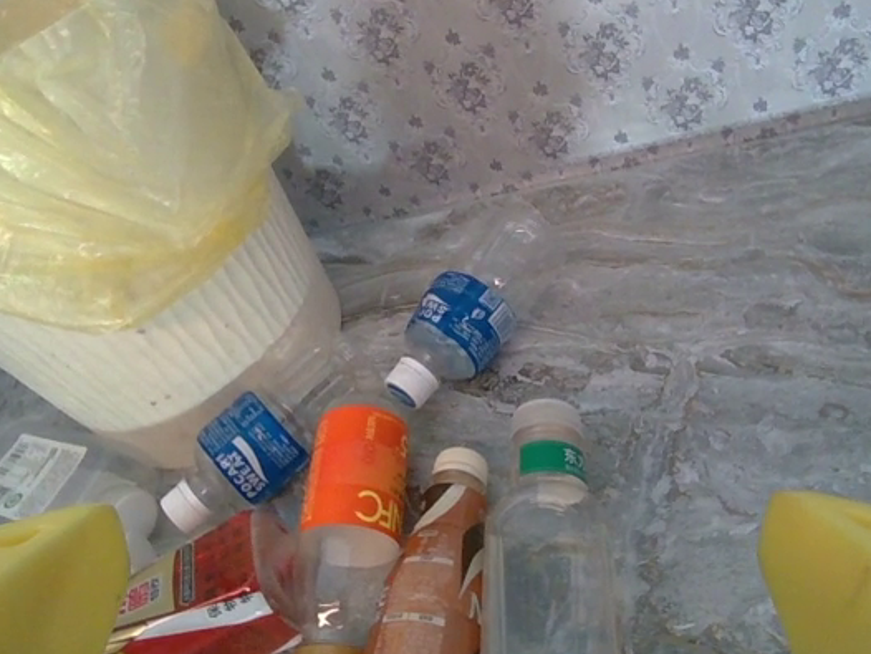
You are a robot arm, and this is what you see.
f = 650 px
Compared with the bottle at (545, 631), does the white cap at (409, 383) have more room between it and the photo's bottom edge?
yes
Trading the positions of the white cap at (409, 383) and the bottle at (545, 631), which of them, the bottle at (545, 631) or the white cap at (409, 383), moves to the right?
the white cap
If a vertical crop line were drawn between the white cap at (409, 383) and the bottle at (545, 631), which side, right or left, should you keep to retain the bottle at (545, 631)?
right
